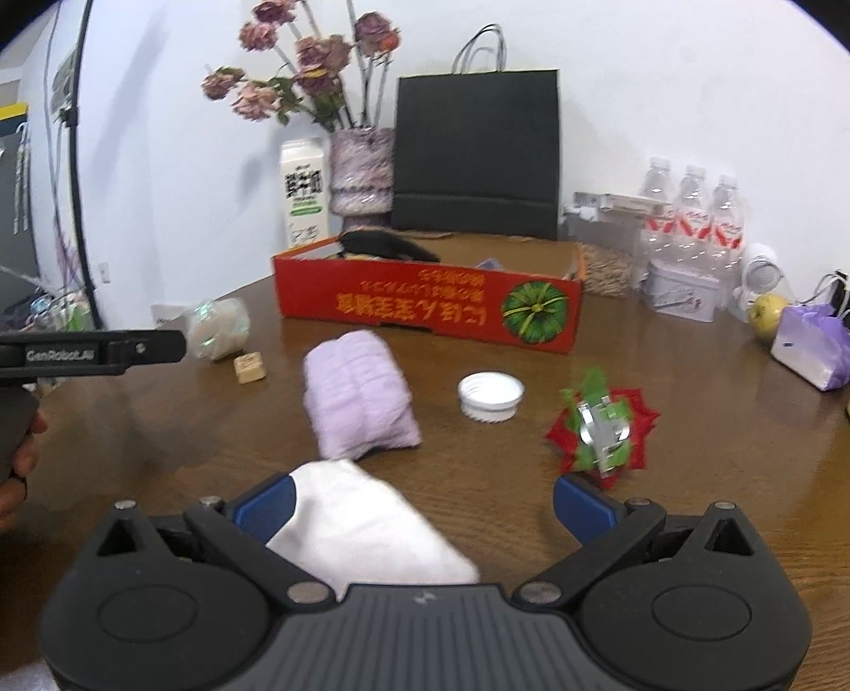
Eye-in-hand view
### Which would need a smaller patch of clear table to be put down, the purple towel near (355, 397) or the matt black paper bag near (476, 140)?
the purple towel

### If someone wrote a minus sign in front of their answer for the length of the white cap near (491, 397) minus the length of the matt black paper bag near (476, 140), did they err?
no

